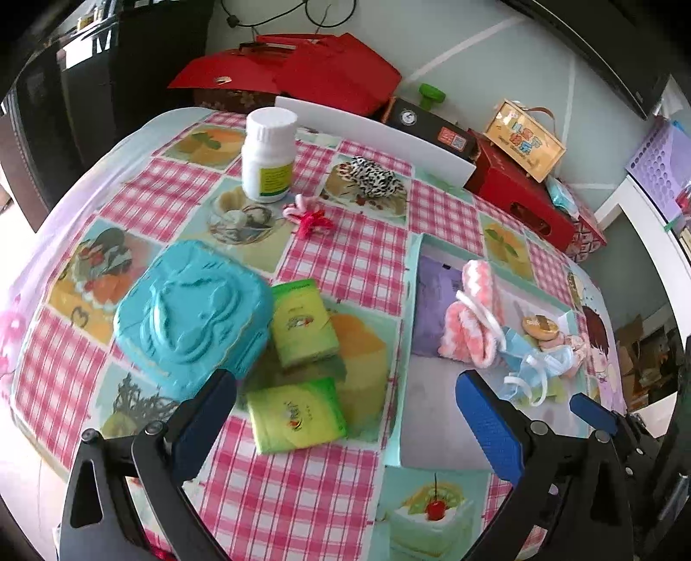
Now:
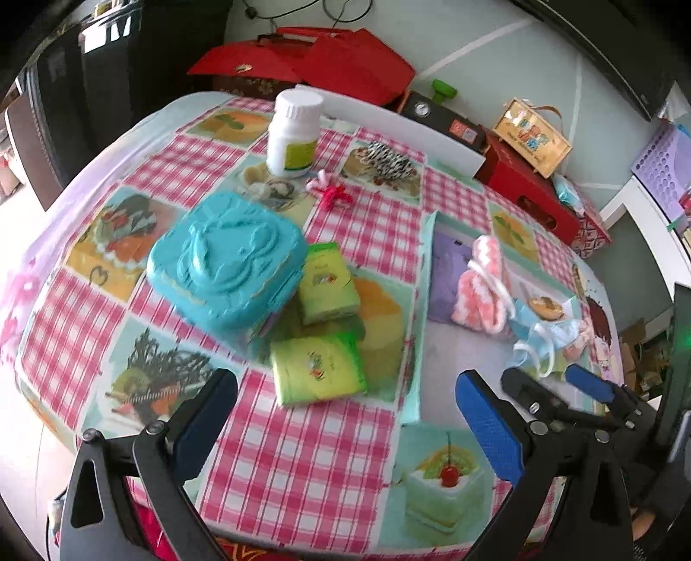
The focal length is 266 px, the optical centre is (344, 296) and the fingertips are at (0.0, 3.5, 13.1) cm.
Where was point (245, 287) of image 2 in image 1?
[207, 356]
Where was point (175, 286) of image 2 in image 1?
[140, 354]
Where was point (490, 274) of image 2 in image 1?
[480, 304]
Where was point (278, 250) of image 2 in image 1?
[240, 311]
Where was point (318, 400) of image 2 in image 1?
[297, 448]
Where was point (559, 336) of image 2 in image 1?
[552, 366]
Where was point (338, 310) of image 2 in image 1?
[316, 355]
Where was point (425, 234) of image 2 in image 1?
[410, 258]
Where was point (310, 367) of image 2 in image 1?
[287, 417]
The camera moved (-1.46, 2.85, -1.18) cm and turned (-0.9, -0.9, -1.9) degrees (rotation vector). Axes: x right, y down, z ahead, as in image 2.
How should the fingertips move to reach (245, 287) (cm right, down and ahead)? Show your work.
Same point in image 1: (207, 356)
Lens distortion: too large to triangulate
Estimated depth ~ 12.2 cm
Right of the camera ~ -4.8 cm
Down from the camera ~ -0.5 cm
From the fingertips = (right, down, depth) - fingertips = (-4.8, -0.5, 12.2) - (0.0, 3.5, 13.1) = (-4.8, -4.0, -0.9) cm
Would closing now pinch that exact spot? no
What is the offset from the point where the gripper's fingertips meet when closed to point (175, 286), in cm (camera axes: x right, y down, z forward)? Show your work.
Same point in image 1: (140, 354)
Lens distortion: too large to triangulate
Estimated depth ~ 11.4 cm
Right of the camera ~ -8.5 cm
Down from the camera ~ -0.5 cm
From the fingertips = (right, down, depth) - fingertips = (-8.5, -0.5, 11.4) - (0.0, 3.5, 13.1) = (-8.5, -4.0, -1.7) cm
Would closing now pinch that exact spot? no
